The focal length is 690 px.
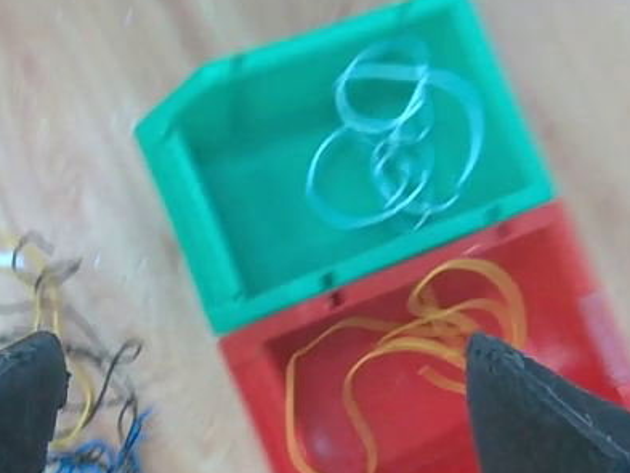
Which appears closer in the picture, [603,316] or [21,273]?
[603,316]

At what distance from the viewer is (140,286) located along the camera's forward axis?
38.0cm

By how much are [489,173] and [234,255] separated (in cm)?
14.5

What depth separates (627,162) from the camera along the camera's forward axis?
0.445m

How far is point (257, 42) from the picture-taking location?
0.419 m

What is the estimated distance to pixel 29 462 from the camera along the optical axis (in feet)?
0.406

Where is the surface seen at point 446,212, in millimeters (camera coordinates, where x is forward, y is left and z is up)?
(393, -74, 13)

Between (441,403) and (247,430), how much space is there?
0.112 metres

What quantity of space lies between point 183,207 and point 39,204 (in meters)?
0.090

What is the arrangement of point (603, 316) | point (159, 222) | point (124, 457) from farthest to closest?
point (159, 222) → point (124, 457) → point (603, 316)

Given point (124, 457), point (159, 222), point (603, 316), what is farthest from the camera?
point (159, 222)

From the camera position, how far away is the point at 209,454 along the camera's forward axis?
36.9cm

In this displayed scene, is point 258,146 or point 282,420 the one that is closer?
point 282,420

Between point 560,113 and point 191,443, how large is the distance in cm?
30.2

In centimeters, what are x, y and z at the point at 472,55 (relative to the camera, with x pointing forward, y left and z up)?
(35.2, -7.8, 9.0)

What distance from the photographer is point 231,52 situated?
1.360ft

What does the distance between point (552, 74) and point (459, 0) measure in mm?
123

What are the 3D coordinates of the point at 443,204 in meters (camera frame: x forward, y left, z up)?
(0.388, -0.071, 0.017)

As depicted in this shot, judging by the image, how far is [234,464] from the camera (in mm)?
371

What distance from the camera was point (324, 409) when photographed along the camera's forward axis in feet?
1.248

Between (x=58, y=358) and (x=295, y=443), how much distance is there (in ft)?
0.692

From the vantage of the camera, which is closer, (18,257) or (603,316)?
(603,316)

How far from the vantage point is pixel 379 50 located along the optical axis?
36.2 cm
